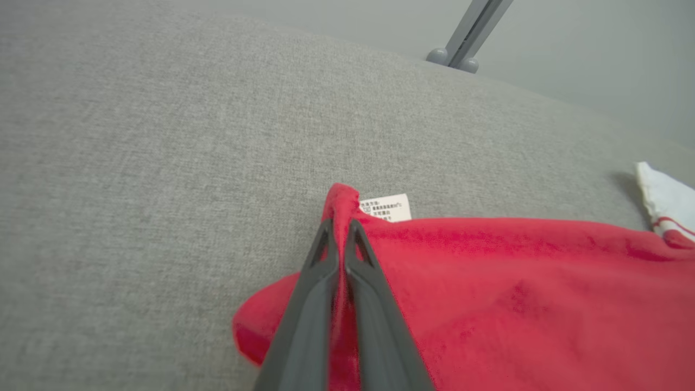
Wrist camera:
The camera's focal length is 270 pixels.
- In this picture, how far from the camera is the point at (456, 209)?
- 14.8 centimeters.
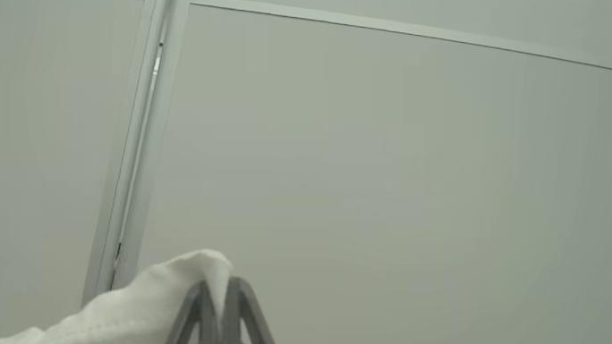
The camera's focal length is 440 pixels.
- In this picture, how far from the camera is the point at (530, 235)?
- 70.7 centimeters.
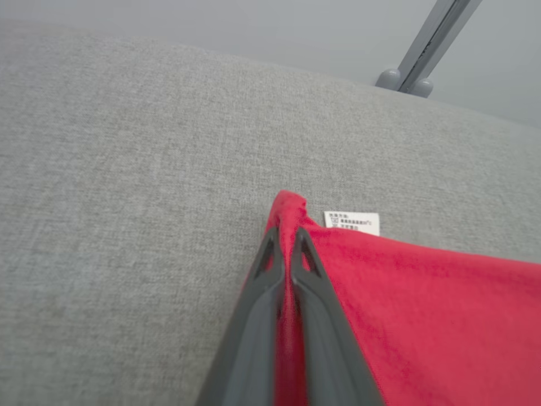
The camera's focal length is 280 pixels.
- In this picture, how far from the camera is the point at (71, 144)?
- 13.2 centimeters.
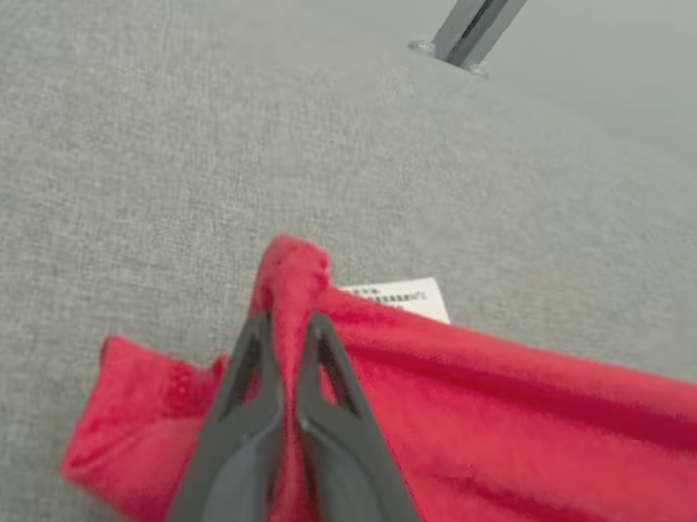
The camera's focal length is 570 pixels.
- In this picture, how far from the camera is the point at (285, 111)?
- 22.2 centimeters.
